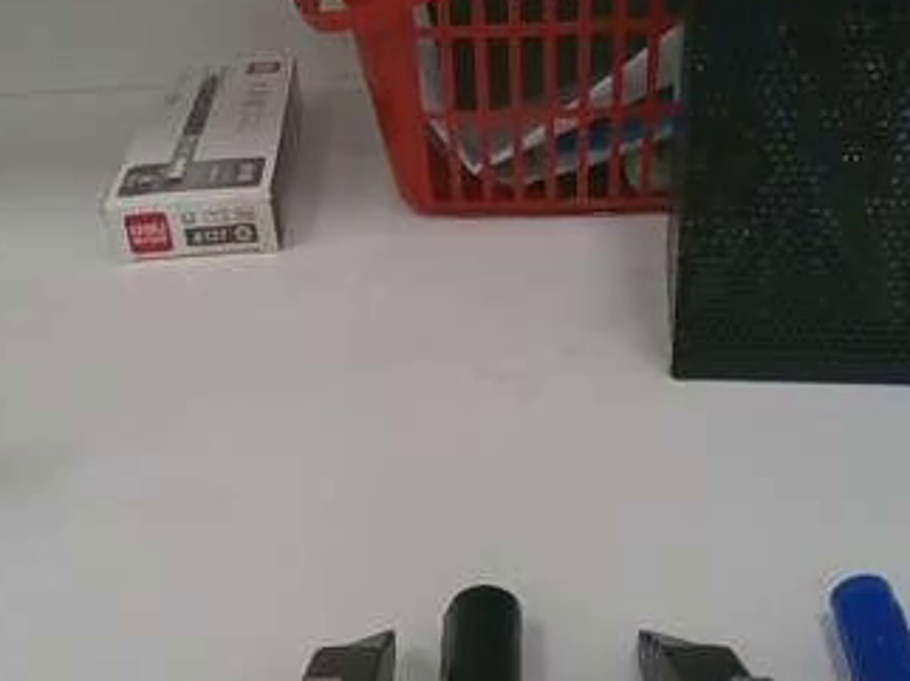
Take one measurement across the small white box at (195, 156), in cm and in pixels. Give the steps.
Physical size ≈ 5.9 cm
Edges: (125, 156), (284, 156)
Size in pixels = 284 - 125 = 159 px
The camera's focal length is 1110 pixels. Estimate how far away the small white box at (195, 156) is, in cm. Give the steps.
Depth = focal length × physical size / size in pixels = 1110 × 5.9 / 159 = 41.2 cm
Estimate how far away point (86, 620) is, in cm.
24.7
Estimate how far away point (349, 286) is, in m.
0.36
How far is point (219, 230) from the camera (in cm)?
38.3
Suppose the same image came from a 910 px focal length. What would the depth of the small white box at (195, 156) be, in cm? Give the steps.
Depth = focal length × physical size / size in pixels = 910 × 5.9 / 159 = 33.8 cm
